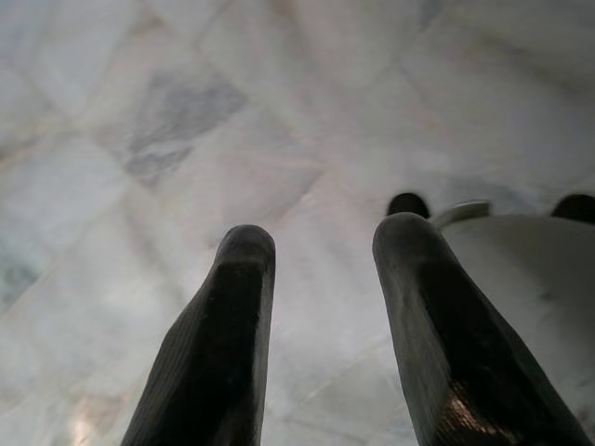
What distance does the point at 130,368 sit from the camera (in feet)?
2.322

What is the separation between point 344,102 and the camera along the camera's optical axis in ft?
1.950

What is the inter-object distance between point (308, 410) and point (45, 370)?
53.3cm

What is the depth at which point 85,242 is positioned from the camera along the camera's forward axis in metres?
0.710

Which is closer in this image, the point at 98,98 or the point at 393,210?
the point at 393,210

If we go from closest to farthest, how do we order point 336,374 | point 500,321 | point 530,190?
point 500,321
point 530,190
point 336,374

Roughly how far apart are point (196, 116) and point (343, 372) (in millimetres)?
494

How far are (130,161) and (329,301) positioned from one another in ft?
1.397

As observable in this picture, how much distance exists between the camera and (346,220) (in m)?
0.611

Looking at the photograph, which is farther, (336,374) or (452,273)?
(336,374)

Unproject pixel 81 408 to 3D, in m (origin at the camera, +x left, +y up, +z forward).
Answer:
(0.431, -0.365, 0.741)

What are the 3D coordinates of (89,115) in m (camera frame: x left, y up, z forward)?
(0.384, 0.195, 0.686)

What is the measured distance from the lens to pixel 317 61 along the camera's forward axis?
59.6 cm

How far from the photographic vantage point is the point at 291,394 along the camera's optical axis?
0.651 meters

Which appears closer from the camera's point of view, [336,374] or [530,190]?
[530,190]

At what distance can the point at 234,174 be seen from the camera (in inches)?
25.05

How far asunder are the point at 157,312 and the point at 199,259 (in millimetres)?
131

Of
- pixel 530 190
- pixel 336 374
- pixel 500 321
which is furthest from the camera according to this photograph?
pixel 336 374

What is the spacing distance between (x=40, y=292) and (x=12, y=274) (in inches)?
2.97

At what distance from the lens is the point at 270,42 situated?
606 mm

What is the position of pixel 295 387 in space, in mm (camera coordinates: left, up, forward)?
(10, -284, 649)

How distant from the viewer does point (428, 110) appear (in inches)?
22.70

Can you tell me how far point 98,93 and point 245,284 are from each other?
747 mm
